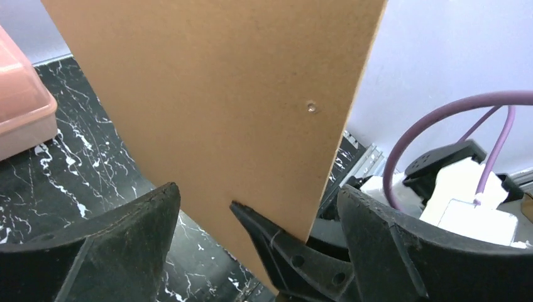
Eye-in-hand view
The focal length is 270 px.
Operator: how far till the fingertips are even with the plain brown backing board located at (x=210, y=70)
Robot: roughly 32 mm
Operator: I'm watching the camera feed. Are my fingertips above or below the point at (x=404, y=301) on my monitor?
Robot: above
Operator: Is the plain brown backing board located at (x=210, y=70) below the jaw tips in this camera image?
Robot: no
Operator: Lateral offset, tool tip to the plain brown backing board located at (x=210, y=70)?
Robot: 22 mm left
